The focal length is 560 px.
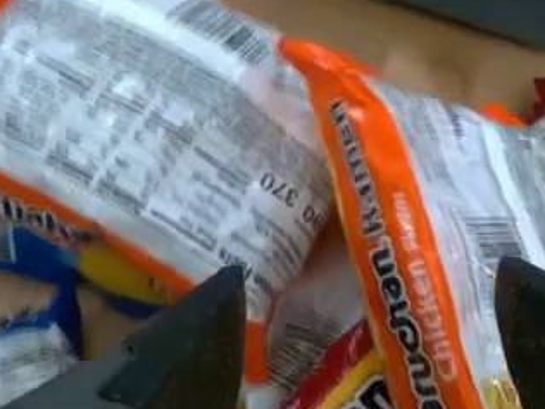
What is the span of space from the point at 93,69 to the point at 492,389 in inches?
5.20

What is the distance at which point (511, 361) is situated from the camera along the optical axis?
95 mm

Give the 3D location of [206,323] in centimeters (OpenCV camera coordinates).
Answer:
(-0.9, 1.7, 8.0)

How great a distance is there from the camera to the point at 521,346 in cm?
9.0

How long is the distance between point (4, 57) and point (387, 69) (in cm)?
17.5

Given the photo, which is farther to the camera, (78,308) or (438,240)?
(78,308)

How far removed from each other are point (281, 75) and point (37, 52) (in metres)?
0.068

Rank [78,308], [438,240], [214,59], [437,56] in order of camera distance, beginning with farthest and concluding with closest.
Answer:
[437,56], [78,308], [214,59], [438,240]

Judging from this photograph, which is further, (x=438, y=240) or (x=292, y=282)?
(x=292, y=282)

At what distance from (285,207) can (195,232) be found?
0.026 metres

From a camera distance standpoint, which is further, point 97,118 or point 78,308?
point 78,308

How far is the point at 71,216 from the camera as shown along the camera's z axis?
0.476 feet

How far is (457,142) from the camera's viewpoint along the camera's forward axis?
16.1 centimetres

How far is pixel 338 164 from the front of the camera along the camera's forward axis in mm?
141

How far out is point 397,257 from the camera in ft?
0.431

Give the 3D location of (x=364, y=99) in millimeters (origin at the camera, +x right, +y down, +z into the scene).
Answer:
(25, -28, 146)

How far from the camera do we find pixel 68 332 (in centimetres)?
17.5

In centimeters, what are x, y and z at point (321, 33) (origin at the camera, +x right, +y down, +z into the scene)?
(2.5, -8.4, 27.4)

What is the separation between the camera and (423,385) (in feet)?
0.419

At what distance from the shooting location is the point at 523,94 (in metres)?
0.280

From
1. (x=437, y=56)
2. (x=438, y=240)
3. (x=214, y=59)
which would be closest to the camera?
(x=438, y=240)

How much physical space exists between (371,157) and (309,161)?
2.9 centimetres

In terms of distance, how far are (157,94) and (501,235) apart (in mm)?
103
